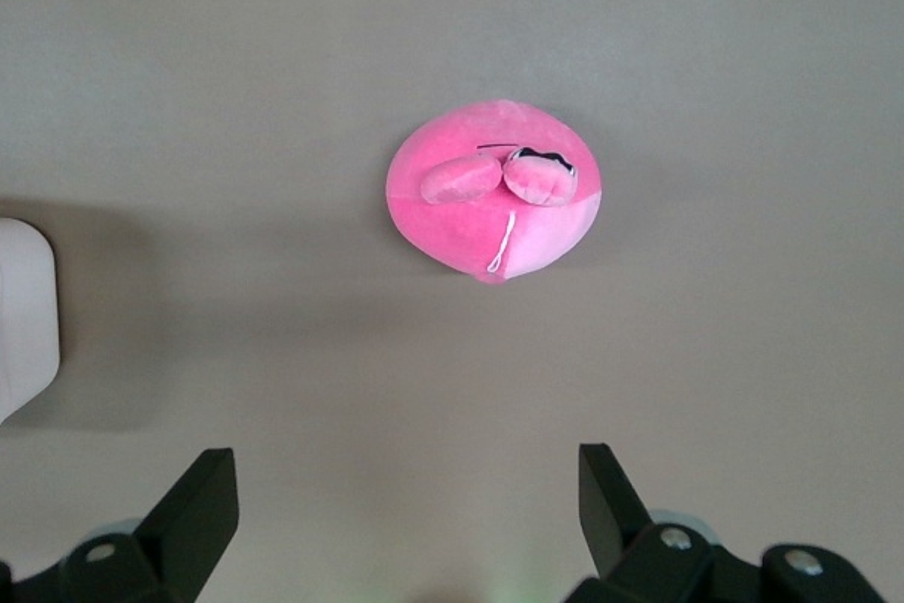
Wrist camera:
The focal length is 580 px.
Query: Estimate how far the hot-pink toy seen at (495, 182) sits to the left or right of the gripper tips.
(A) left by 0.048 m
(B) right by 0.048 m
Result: B
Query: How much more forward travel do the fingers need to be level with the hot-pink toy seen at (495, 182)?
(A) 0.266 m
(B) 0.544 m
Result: A
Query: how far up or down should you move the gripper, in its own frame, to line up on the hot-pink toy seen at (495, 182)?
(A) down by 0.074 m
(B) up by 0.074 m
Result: B
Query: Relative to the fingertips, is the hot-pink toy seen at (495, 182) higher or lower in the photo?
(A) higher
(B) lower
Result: A
